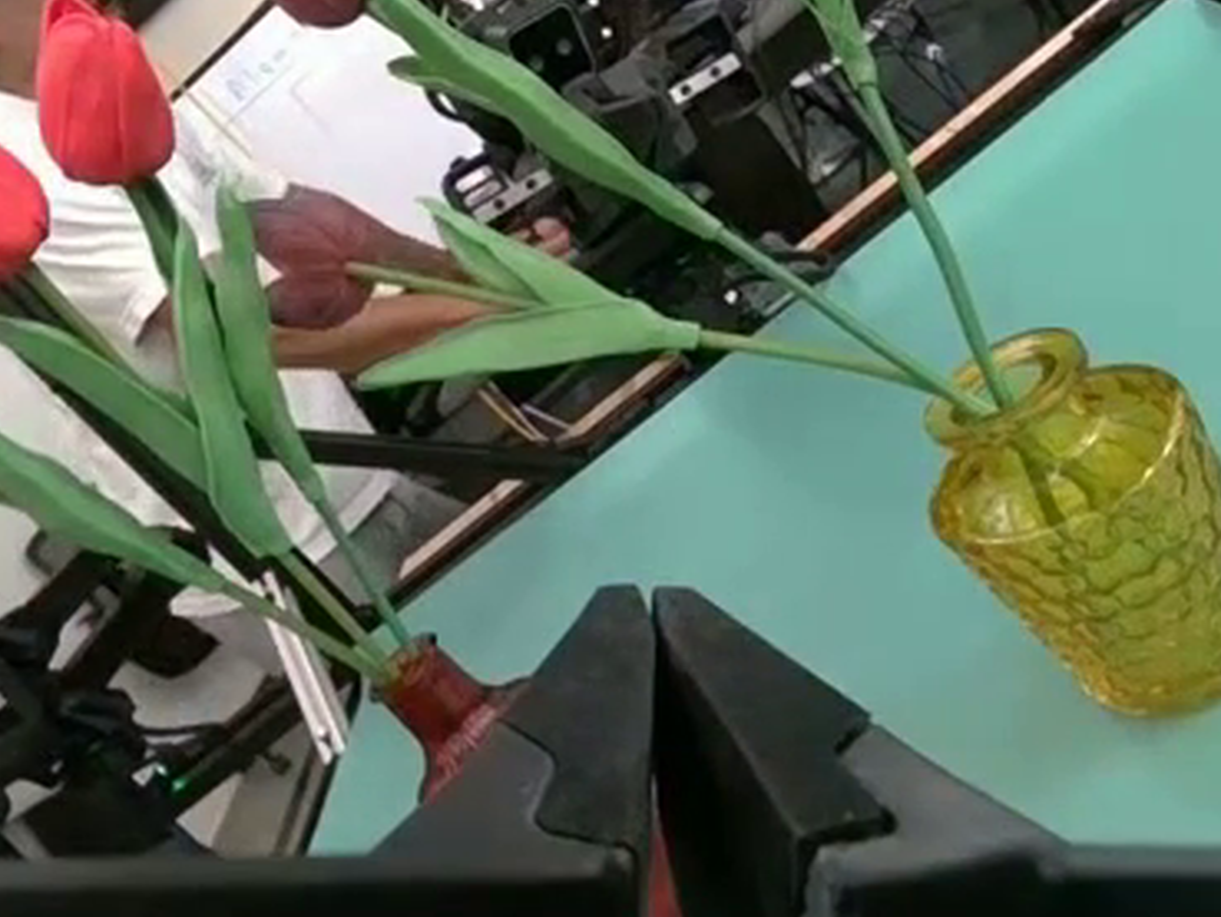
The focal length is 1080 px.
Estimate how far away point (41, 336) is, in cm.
26.9
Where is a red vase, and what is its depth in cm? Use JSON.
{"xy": [445, 706], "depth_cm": 34.7}
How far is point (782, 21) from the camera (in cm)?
100.8
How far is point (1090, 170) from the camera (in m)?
0.59
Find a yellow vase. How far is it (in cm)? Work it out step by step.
Position in the image: (1090, 514)
Edges: (1017, 612), (1203, 434)
Size in the image = sqrt((1203 - 1017)^2 + (612 - 434)^2) = 257 px
Physical size ≈ 6.4 cm
Distance = focal length * physical size / size in the image = 1080 * 6.4 / 257 = 26.9 cm
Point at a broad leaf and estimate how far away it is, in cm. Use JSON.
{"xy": [31, 481], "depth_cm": 27.9}
